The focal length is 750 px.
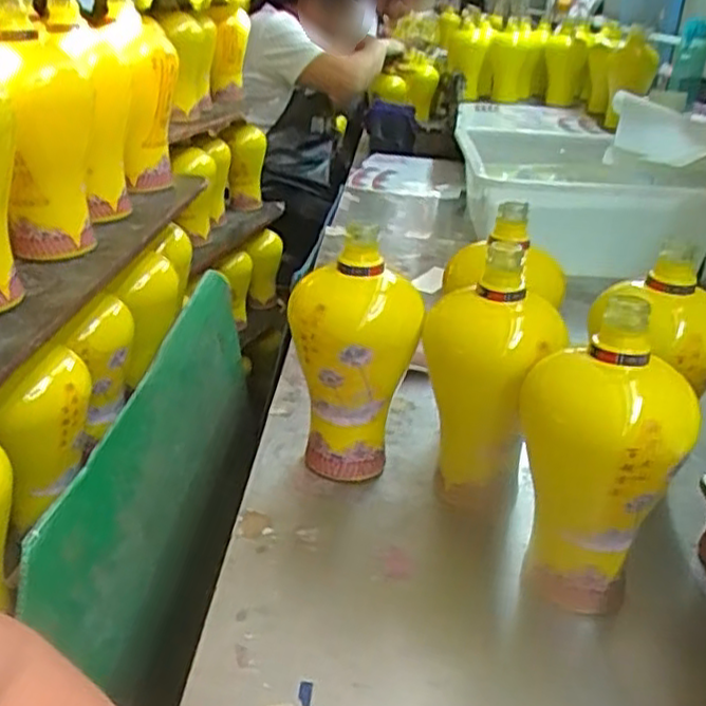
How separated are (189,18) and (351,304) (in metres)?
0.649

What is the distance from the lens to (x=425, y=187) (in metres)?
1.440

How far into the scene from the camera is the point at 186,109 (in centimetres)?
114.2

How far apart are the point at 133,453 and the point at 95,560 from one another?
109 millimetres

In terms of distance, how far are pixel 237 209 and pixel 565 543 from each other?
42.40 inches

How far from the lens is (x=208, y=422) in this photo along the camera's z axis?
87.2cm

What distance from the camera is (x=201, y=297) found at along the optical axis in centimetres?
94.3

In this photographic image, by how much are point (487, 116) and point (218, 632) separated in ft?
3.329

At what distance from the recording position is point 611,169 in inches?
39.41

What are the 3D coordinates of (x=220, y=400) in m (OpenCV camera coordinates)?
(-0.164, 0.058, 0.923)

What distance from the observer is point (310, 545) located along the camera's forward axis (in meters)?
0.560

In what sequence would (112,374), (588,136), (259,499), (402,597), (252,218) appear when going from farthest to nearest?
1. (252,218)
2. (588,136)
3. (112,374)
4. (259,499)
5. (402,597)

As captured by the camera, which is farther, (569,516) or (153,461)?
(153,461)

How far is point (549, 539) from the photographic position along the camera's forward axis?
0.505 meters

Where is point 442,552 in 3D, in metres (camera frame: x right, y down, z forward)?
(0.067, 0.149, 0.560)

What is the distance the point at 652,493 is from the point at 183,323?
543 mm

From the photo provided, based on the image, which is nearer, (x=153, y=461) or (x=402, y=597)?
(x=402, y=597)

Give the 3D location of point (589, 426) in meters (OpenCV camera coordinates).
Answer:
(0.146, 0.045, 0.461)

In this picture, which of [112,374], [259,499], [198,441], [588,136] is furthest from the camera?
[588,136]

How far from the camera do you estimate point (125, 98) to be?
0.717m

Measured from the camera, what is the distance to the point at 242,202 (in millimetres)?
1414

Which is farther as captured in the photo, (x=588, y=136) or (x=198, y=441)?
(x=588, y=136)

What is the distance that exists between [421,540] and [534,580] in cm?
9.1
